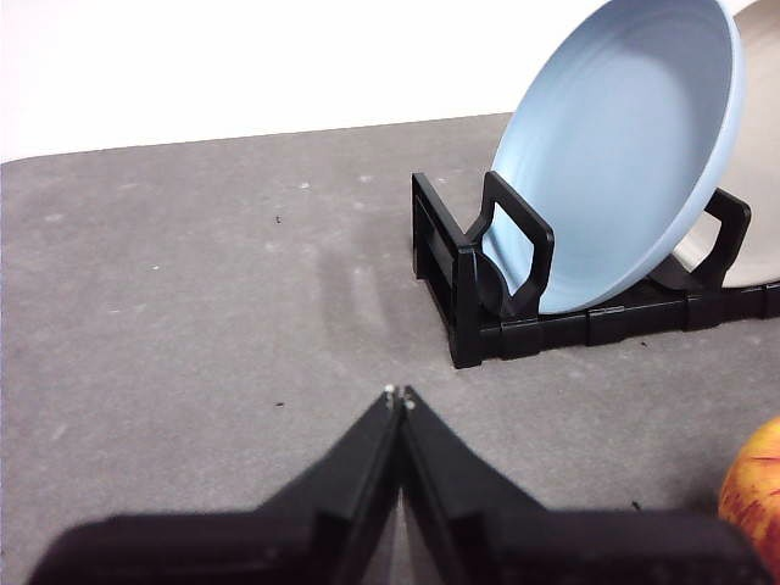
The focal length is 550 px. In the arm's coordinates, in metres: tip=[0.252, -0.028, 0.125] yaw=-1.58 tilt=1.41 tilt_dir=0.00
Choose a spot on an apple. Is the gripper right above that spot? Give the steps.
Apple: at (748, 505)
Where the gripper would land: below the picture
Offset right in the picture ≈ 0.108 m
Offset up in the picture ≈ 0.016 m
Picture right, in the arm's axes = (cos(yaw), sin(yaw)) = (cos(-1.58), sin(-1.58)) = (-0.009, -1.000)
Picture up, in the arm's axes = (-sin(yaw), cos(yaw)) = (1.000, -0.009)
Move = offset right × picture right + offset up × picture up = 0.108 × (-0.009, -1.000) + 0.016 × (1.000, -0.009) = (0.015, -0.108) m
Target = tip + move = (0.252, -0.028) + (0.015, -0.108) = (0.267, -0.136) m
Distance to move = √(0.015² + (-0.108)²) = 0.109 m
Lined up (within 0.02 m)? 0.109 ≥ 0.02, so no
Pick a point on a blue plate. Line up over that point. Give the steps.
Blue plate: at (616, 146)
Where the gripper would land: below the picture
Offset right in the picture ≈ 0.133 m
Offset up in the picture ≈ 0.239 m
Picture right, in the arm's axes = (cos(yaw), sin(yaw)) = (cos(-1.58), sin(-1.58)) = (-0.009, -1.000)
Picture up, in the arm's axes = (-sin(yaw), cos(yaw)) = (1.000, -0.009)
Move = offset right × picture right + offset up × picture up = 0.133 × (-0.009, -1.000) + 0.239 × (1.000, -0.009) = (0.238, -0.135) m
Target = tip + move = (0.252, -0.028) + (0.238, -0.135) = (0.490, -0.163) m
Distance to move = √(0.238² + (-0.135)²) = 0.274 m
Lined up already (within 0.02 m)? 0.274 ≥ 0.02, so no
